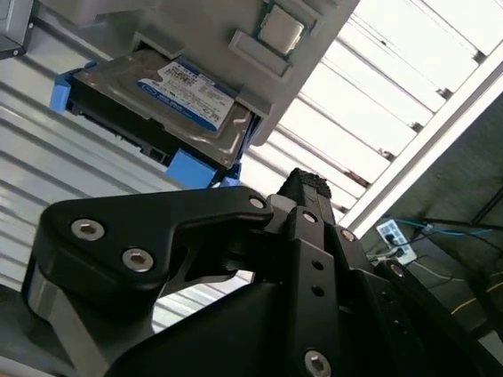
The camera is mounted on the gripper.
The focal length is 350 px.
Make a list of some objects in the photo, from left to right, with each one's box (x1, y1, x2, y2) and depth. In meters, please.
- silver CPU chip: [75, 50, 252, 167], 0.247 m
- silver CPU chip: [258, 5, 305, 55], 0.300 m
- white power strip: [376, 220, 417, 265], 1.422 m

